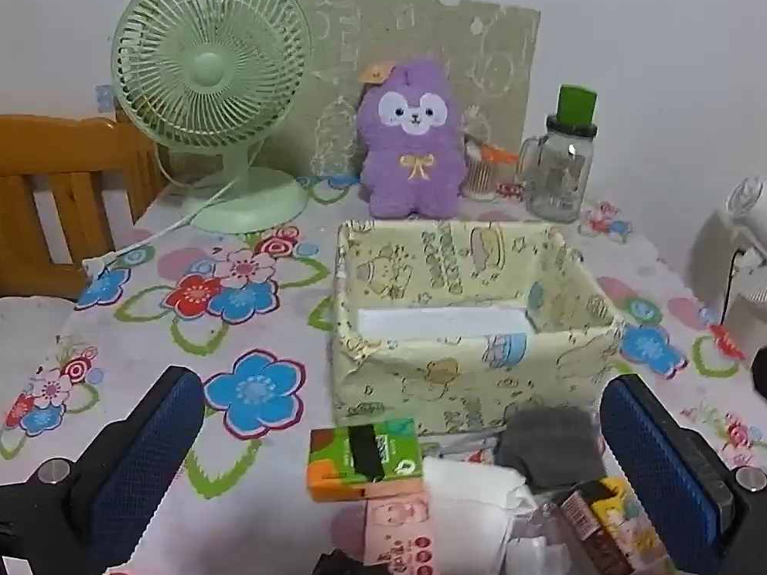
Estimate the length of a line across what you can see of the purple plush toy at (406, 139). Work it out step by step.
True size ≈ 12.8 cm
Edge pixels: (365, 142), (461, 137)
Size in the image = √((461 − 365)² + (142 − 137)²) = 96 px
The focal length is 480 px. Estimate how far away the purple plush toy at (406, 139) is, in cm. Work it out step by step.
Distance from the camera = focal length × true size / size in the image = 480 × 12.8 / 96 = 64.0 cm
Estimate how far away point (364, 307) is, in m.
0.43
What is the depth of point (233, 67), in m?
0.43
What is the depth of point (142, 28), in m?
0.40
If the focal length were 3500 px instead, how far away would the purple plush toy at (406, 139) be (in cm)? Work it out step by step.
Distance from the camera = focal length × true size / size in the image = 3500 × 12.8 / 96 = 466.7 cm
